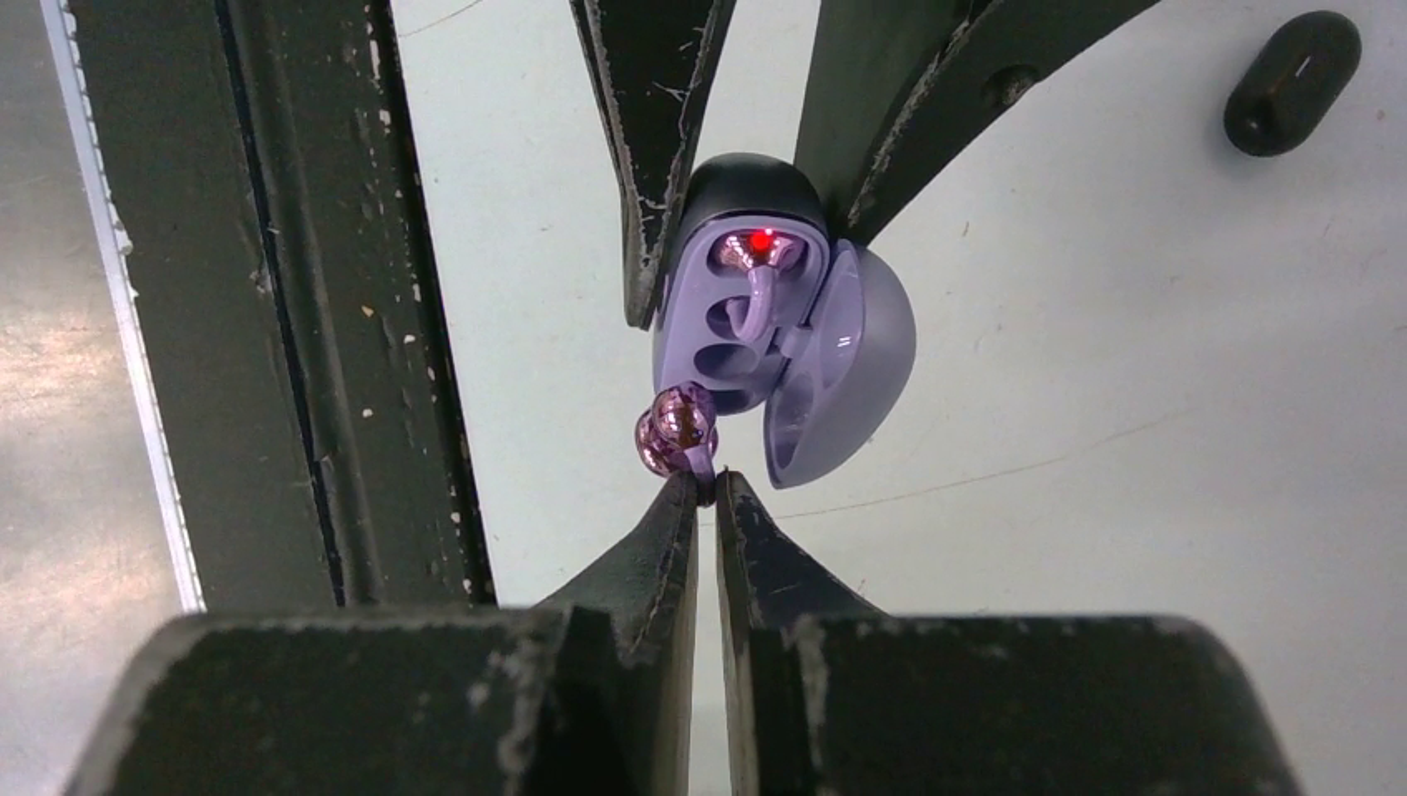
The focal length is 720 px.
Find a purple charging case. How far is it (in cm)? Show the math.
Location: (828, 365)
Edge pixels: (681, 243), (888, 412)
Size in pixels = sqrt((888 - 681)^2 + (412 - 243)^2) = 267 px
True size ≈ 4.9 cm
Depth = focal length * true size / size in pixels = 720 * 4.9 / 267 = 13.2 cm
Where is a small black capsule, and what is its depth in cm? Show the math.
Location: (1301, 70)
Edge pixels: (1256, 58), (1328, 108)
Size in pixels = sqrt((1328 - 1256)^2 + (108 - 58)^2) = 88 px
True size ≈ 3.8 cm
Depth = focal length * true size / size in pixels = 720 * 3.8 / 88 = 31.1 cm
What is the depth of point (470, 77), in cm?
30.9
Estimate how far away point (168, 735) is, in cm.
3.1
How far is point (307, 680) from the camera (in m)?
0.032
